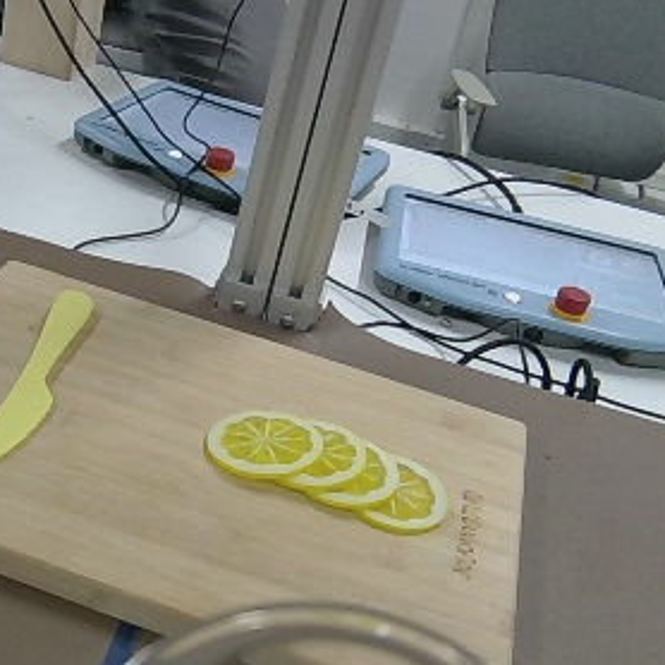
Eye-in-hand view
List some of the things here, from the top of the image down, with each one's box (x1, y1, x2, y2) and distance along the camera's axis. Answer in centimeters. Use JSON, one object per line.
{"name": "lemon slice", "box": [206, 411, 325, 481], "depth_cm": 56.1}
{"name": "lemon slice", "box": [282, 419, 368, 493], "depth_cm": 56.1}
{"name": "lemon slice", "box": [311, 443, 399, 510], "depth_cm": 55.4}
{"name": "lemon slice", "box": [359, 457, 450, 533], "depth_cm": 55.2}

